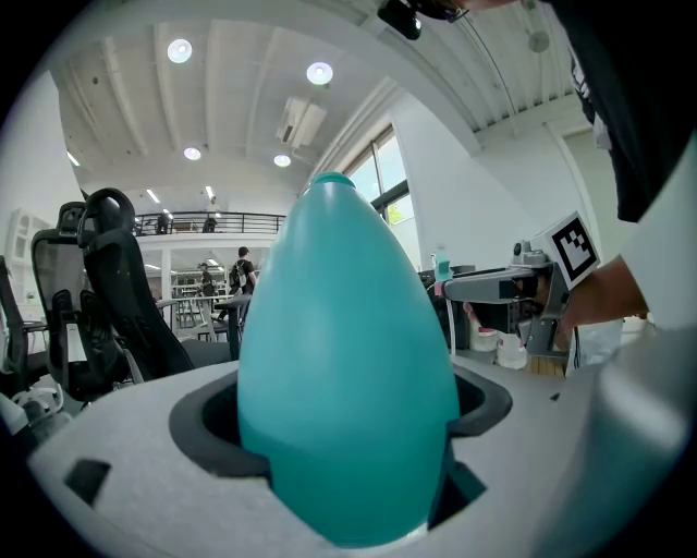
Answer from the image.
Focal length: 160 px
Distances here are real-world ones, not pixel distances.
**Estimate the distance that separates the spot at (489, 247) and the spot at (387, 154). Round it.**
That's roughly 3.2 m.

**For this image, determine the depth of the spot at (331, 130). Round it.**
Around 3.9 m.

**Need depth of the spot at (260, 241) from the camera. Round it.**
5.3 m, roughly.

**Compute the depth of the spot at (489, 247) in camera coordinates. Round it.**
Looks like 1.7 m.

**What's the depth to the spot at (387, 154)? Round it.**
Close to 3.4 m.

**What distance separates the spot at (488, 320) from the camera? Round it.**
Looks like 0.2 m.

**depth check: the spot at (424, 143) beyond the spot at (353, 314)? True or false?**
True.

